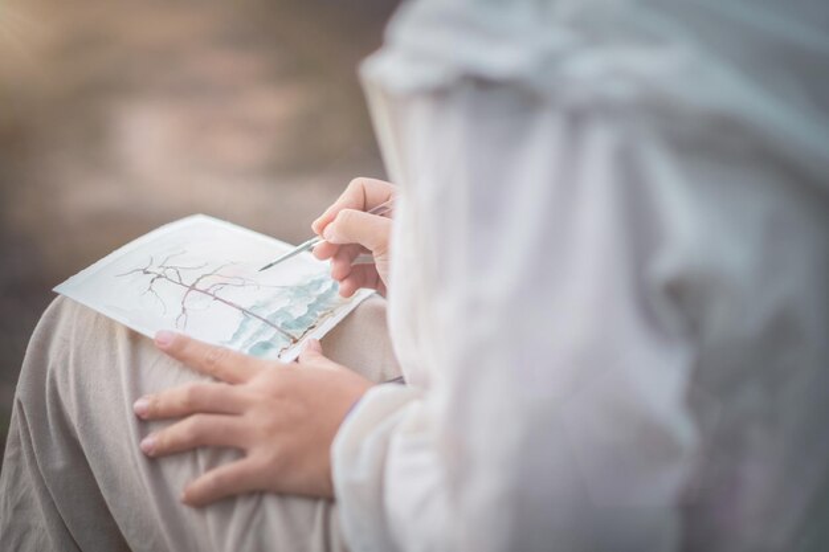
camera-to-white paper distance ... 82.6 centimeters.
est. distance the white paper at pixel (216, 289) to the point at (535, 403) ... 34.9 centimeters.
Distance (the point at (437, 138), the point at (730, 414)) ... 21.8 centimeters.
